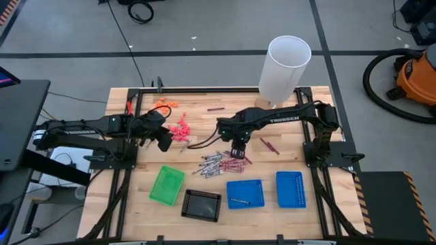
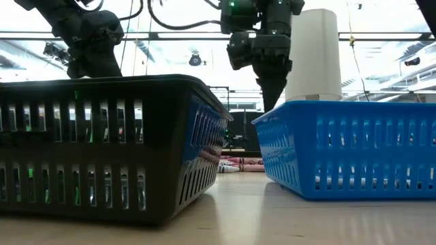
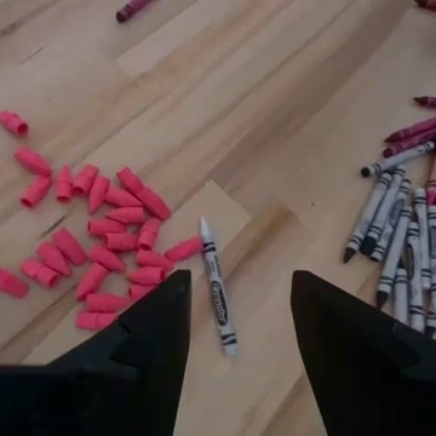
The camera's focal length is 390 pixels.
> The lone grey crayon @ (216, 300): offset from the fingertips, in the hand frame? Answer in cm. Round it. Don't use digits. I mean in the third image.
one centimetre to the left, eight centimetres down, thirteen centimetres forward
